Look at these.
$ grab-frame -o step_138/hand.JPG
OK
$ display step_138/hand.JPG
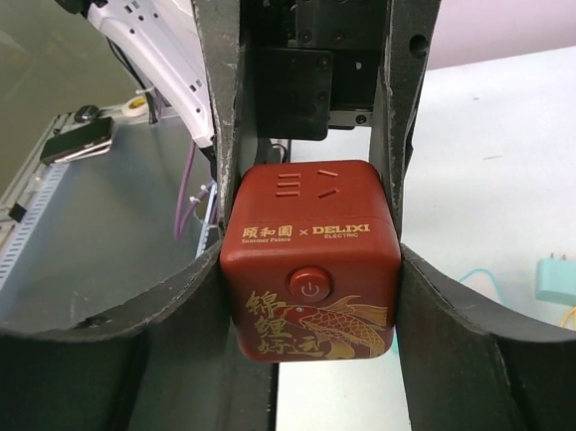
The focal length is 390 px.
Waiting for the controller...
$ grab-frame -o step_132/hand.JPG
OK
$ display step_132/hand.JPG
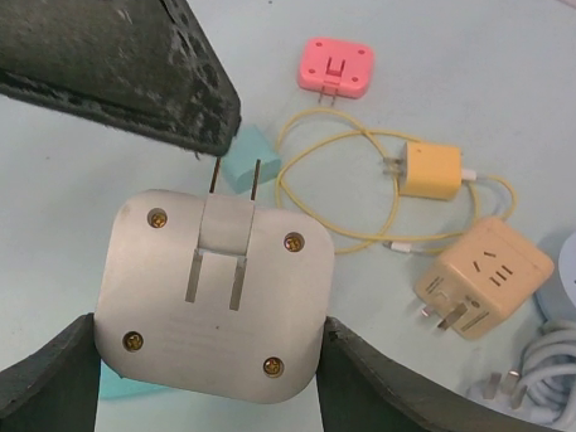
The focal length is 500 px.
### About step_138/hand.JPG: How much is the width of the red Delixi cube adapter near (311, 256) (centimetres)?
5.4 cm

